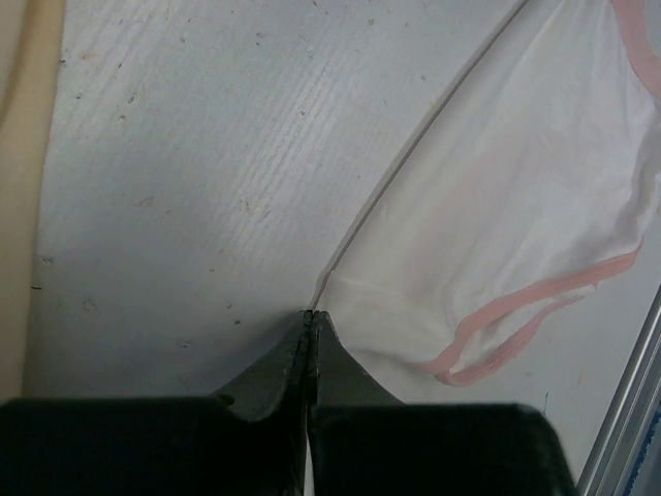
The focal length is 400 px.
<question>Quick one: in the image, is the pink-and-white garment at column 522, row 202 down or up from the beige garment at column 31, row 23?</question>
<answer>Down.</answer>
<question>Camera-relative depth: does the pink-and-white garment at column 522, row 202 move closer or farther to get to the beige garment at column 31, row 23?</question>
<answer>Closer.</answer>
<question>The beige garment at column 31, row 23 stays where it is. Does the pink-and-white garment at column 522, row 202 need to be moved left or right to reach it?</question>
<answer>Left.</answer>
